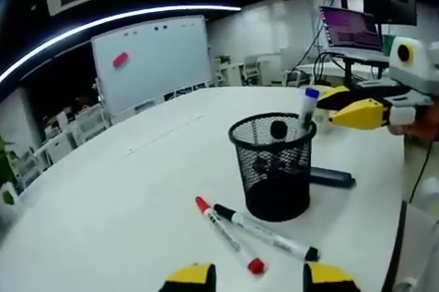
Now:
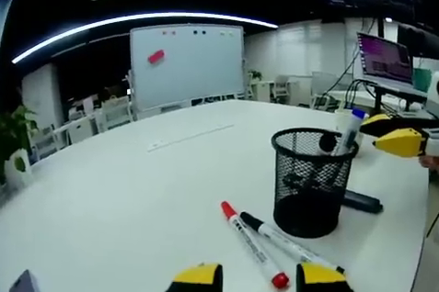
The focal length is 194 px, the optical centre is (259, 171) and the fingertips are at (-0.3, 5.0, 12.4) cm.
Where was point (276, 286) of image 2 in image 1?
[252, 271]
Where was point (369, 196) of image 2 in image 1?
[340, 171]
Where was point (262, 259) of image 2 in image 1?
[236, 248]
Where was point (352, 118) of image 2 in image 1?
[304, 99]
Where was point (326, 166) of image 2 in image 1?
[283, 152]
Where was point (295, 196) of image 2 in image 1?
[264, 182]
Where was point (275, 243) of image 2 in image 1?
[248, 231]
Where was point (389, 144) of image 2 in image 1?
[347, 118]
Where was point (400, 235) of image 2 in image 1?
[375, 208]
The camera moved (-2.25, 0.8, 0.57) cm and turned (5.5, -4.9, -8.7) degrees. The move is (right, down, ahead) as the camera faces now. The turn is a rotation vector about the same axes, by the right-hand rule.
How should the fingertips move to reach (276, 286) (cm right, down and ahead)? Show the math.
Match in image 1: (252, 271)
Lens distortion: too large to triangulate
Depth by eye ≈ 14.4 cm
Right of the camera ≈ 1.5 cm
Down from the camera ≈ 9.8 cm
Offset = (right, down, depth) - fingertips = (1.5, 9.8, 14.4) - (-0.3, 5.0, 12.4) = (1.8, 4.8, 2.0) cm
Would closing now pinch that exact spot? no
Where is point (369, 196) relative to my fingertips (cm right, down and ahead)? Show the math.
Match in image 1: (340, 171)
Lens distortion: too large to triangulate
Depth by eye ≈ 23.8 cm
Right of the camera ≈ 15.4 cm
Down from the camera ≈ 3.6 cm
Offset = (right, down, depth) - fingertips = (15.4, 3.6, 23.8) - (-0.3, 5.0, 12.4) = (15.7, -1.4, 11.4) cm
Would closing now pinch that exact spot? no
